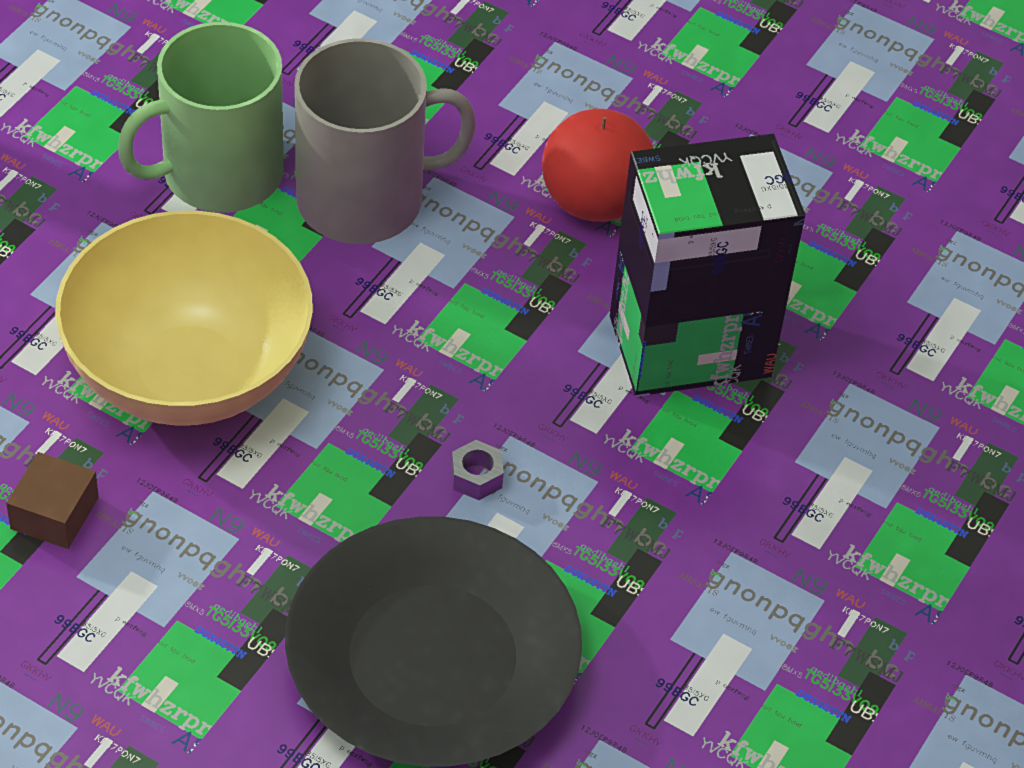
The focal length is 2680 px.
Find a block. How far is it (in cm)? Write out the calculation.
Position in the image: (52, 500)
Endpoints: (39, 538), (65, 461)
Size in the image = sqrt((65 - 39)^2 + (538 - 461)^2) = 81 px
Actual size: about 5.1 cm
Depth = focal length * actual size / size in the image = 2680 * 5.1 / 81 = 168.7 cm
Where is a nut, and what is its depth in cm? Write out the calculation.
Position in the image: (480, 458)
Endpoints: (475, 440), (479, 499)
Size in the image = sqrt((479 - 475)^2 + (499 - 440)^2) = 59 px
Actual size: about 4.0 cm
Depth = focal length * actual size / size in the image = 2680 * 4.0 / 59 = 181.7 cm
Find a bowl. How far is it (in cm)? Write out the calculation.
Position in the image: (184, 316)
Endpoints: (56, 318), (310, 318)
Size in the image = 310 - 56 = 254 px
Actual size: about 16.5 cm
Depth = focal length * actual size / size in the image = 2680 * 16.5 / 254 = 174.1 cm
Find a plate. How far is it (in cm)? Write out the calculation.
Position in the image: (433, 641)
Endpoints: (285, 641), (581, 641)
Size in the image = 581 - 285 = 296 px
Actual size: about 18.1 cm
Depth = focal length * actual size / size in the image = 2680 * 18.1 / 296 = 163.9 cm
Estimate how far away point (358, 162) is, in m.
1.805
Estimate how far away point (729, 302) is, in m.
1.739
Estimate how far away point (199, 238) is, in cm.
180.5
